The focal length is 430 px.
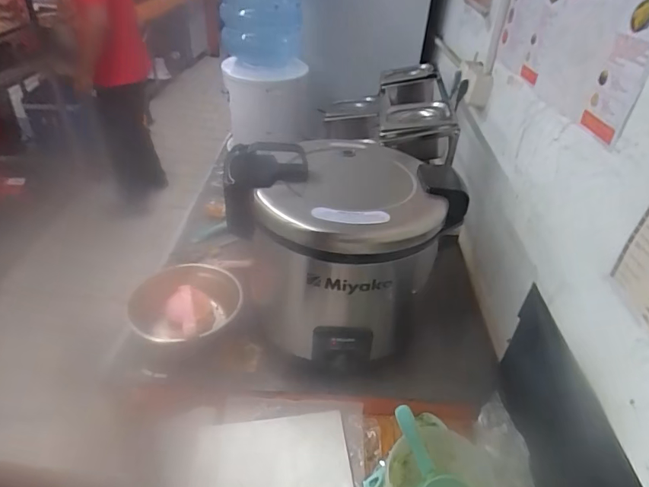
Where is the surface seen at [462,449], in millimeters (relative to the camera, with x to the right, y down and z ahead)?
(225, 332, 695)

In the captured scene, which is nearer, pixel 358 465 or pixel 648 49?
pixel 648 49

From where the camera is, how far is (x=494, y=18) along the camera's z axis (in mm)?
1029

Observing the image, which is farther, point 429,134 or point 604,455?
point 429,134

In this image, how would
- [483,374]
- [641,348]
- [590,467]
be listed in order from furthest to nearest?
[483,374]
[590,467]
[641,348]

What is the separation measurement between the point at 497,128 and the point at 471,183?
14.5cm

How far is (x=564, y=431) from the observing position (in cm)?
73.8

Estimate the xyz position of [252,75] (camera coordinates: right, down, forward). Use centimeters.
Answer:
(-21.8, -51.2, 132.7)

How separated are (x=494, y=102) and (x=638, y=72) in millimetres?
476

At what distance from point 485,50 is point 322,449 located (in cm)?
104.3

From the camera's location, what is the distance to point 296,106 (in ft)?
4.46

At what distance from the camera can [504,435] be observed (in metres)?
0.73

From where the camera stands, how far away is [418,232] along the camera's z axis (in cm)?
68.7

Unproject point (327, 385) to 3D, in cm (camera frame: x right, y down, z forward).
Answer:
(0.8, 27.6, 84.9)

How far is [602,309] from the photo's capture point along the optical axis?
1.984 feet

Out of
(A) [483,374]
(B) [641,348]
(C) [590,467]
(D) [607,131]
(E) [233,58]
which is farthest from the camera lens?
(E) [233,58]

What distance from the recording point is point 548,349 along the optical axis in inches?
31.04

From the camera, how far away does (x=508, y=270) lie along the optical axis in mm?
910

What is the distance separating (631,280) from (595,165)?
0.632ft

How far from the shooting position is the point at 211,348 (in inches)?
35.04

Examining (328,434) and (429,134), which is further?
(429,134)

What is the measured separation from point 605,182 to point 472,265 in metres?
0.46

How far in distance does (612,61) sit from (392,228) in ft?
1.32
